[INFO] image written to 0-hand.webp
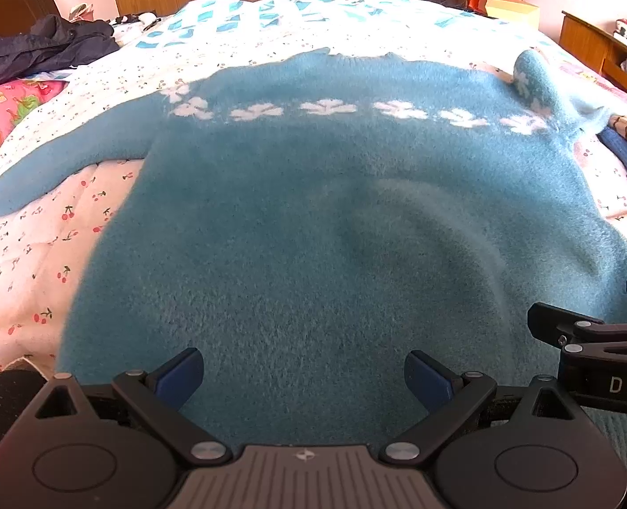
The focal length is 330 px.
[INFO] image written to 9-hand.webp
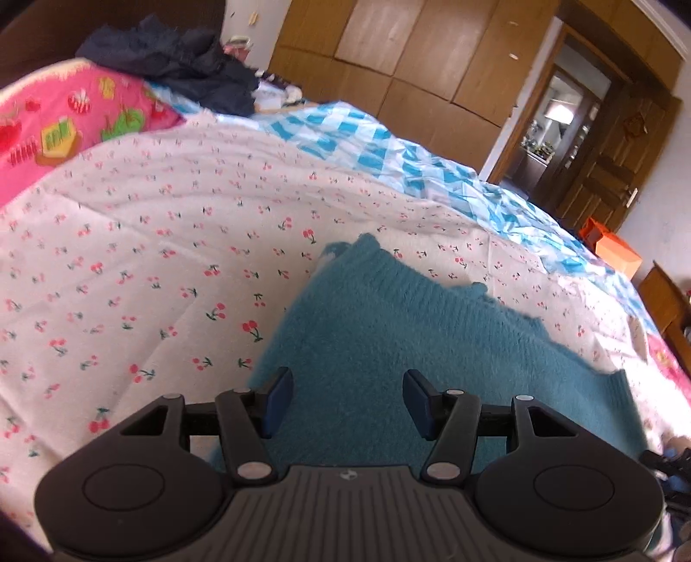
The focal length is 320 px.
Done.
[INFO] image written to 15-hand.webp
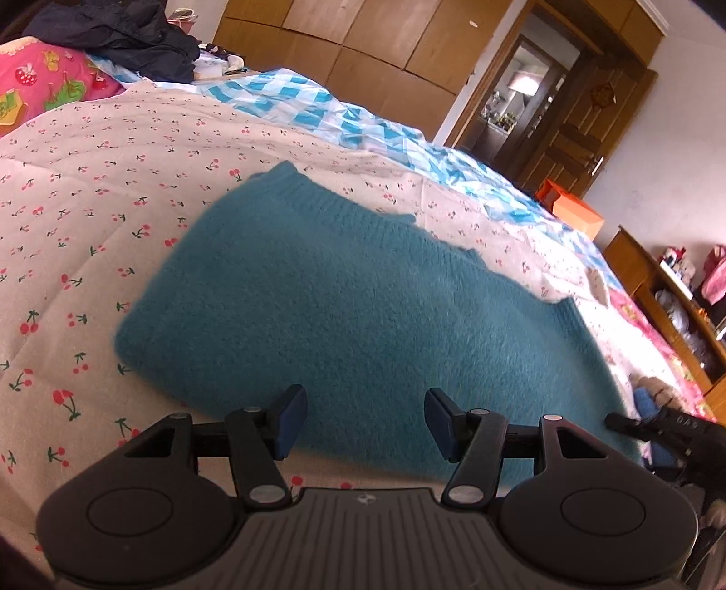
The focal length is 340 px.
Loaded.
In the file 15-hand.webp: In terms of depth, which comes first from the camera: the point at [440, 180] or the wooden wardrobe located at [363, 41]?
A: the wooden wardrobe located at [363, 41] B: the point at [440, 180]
B
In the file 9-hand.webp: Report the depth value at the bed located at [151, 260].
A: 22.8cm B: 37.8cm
A
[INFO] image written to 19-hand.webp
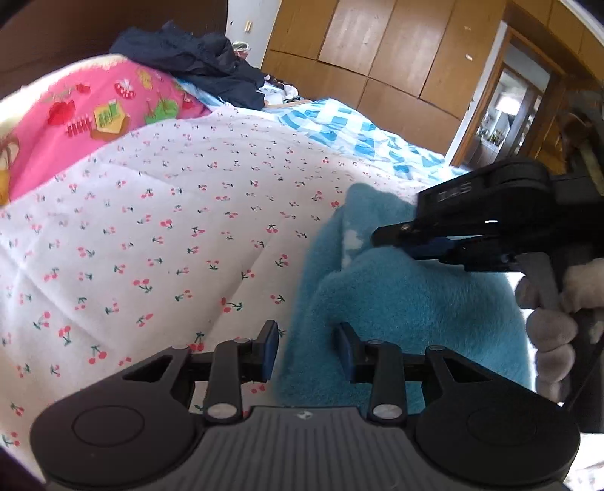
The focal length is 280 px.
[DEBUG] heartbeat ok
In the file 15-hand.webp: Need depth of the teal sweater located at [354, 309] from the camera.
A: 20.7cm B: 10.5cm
A
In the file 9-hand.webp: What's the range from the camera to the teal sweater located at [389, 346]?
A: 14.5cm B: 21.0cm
B
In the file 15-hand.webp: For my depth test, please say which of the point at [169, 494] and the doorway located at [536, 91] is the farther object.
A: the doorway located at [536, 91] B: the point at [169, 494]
A
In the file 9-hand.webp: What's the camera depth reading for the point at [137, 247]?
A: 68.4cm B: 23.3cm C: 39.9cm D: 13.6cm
B
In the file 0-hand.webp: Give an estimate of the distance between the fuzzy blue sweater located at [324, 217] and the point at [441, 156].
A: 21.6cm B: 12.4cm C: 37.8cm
B
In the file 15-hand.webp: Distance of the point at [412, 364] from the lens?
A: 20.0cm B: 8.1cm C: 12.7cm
A
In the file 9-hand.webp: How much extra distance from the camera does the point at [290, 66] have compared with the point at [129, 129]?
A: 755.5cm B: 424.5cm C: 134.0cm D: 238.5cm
C
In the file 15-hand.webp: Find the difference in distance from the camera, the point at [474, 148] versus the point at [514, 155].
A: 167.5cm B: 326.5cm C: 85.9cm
A
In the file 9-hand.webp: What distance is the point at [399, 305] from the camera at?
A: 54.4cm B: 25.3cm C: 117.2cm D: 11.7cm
B
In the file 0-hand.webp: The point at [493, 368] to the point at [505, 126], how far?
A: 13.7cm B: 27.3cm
B
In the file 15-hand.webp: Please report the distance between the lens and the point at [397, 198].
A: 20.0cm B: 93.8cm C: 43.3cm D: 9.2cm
C
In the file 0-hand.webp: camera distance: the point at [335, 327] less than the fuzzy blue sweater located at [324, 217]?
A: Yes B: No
A
